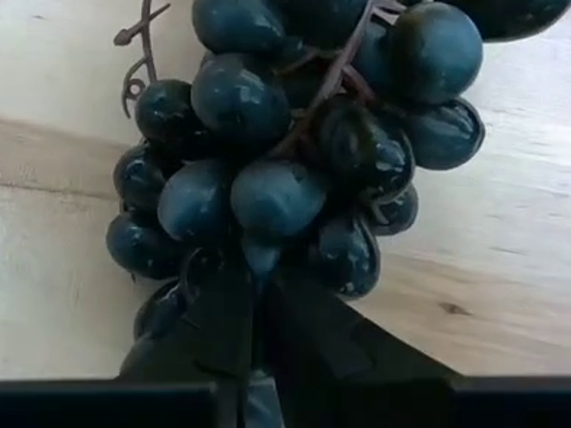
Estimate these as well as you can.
**Question:** what depth is pixel (440,249) at
Answer in cm. Leave out the unit.
**Answer:** 13.5

**Question:** what depth is pixel (242,265) at
Answer in cm. Leave out the unit.
**Answer:** 9.7

**Question:** what depth is pixel (238,76) at
Answer in cm. Leave out the unit.
**Answer:** 9.3

